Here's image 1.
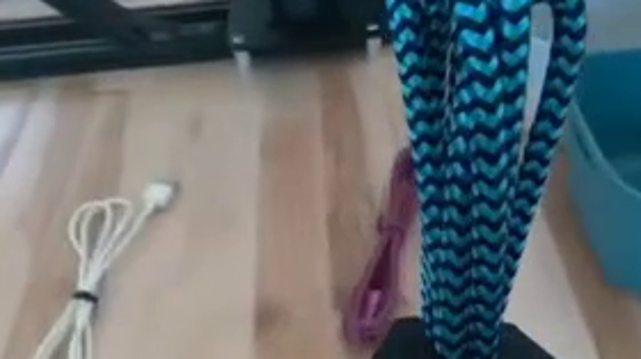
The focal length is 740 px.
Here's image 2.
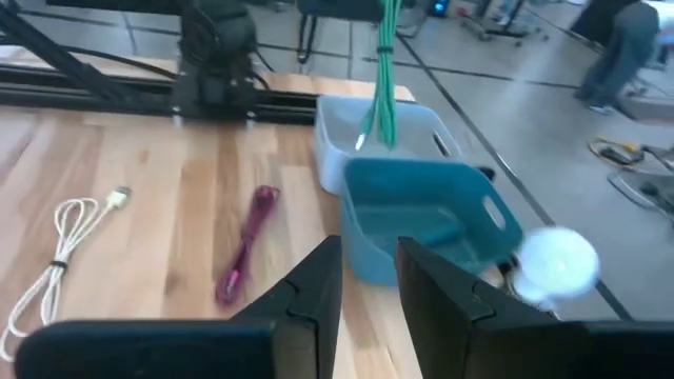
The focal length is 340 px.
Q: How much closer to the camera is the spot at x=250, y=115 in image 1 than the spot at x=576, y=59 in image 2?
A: 391.8 centimeters
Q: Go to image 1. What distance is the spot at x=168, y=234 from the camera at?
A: 46.4 centimeters
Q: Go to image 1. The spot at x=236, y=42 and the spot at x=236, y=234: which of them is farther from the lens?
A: the spot at x=236, y=42
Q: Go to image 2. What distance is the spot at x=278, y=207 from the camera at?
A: 43.8 centimeters
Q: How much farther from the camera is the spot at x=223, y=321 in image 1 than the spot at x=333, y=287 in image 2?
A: 32.7 centimeters
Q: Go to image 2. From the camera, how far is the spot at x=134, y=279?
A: 33.2 centimeters
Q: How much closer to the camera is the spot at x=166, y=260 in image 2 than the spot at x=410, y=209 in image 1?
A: 10.1 centimeters
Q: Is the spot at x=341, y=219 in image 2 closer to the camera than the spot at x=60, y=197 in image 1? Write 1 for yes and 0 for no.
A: 1
